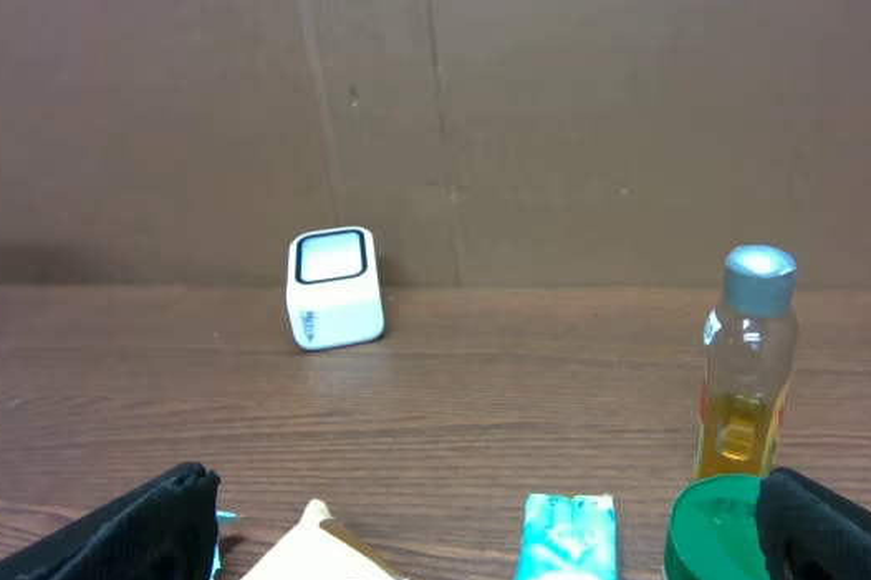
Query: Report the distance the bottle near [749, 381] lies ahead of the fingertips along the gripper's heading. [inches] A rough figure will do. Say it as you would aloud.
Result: Six inches.
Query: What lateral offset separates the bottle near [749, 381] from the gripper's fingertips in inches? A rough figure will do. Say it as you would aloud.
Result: Five inches right.
